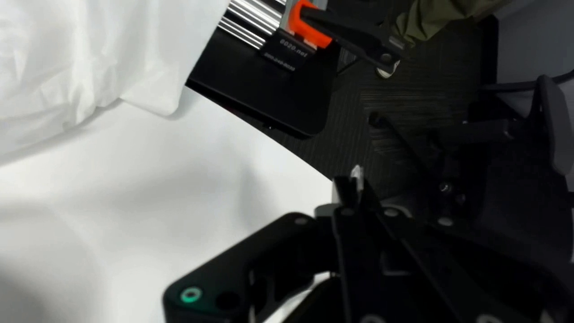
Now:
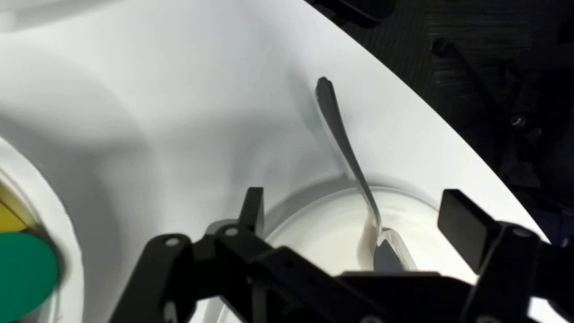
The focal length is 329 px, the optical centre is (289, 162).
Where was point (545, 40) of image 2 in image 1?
[461, 112]
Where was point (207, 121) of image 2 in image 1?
[157, 240]
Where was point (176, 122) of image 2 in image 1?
[125, 244]
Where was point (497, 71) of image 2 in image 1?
[425, 139]
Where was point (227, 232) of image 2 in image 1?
on the gripper
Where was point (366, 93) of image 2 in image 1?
[304, 198]
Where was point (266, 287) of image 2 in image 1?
on the gripper
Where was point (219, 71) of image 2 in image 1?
[170, 191]
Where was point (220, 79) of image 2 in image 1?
[170, 198]
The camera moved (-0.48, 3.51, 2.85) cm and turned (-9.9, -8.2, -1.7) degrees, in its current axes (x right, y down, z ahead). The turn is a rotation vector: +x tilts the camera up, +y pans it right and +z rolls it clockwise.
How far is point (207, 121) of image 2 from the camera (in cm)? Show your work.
Same point in image 1: (157, 240)
Lens distortion: small
Without the rotation = (157, 240) rotated by (9.9, 8.2, 1.7) degrees = (210, 177)
Parallax in y = 177 - 121 = 56 px
Pixels from centre = 177 - 162 = 15 px
Depth = (focal length * move down - pixels from centre * move ahead) / parallax = (329 * 3.51 - 15 * 2.85) / 56 = (1154.79 - 42.75) / 56 = 1112.04 / 56 = 19.9 cm
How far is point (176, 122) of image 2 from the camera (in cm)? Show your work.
Same point in image 1: (125, 244)
Lens distortion: small
Without the rotation = (125, 244) rotated by (9.9, 8.2, 1.7) degrees = (182, 179)
Parallax in y = 179 - 122 = 57 px
Pixels from centre = 179 - 162 = 17 px
Depth = (focal length * move down - pixels from centre * move ahead) / parallax = (329 * 3.51 - 17 * 2.85) / 57 = (1154.79 - 48.45) / 57 = 1106.34 / 57 = 19.4 cm
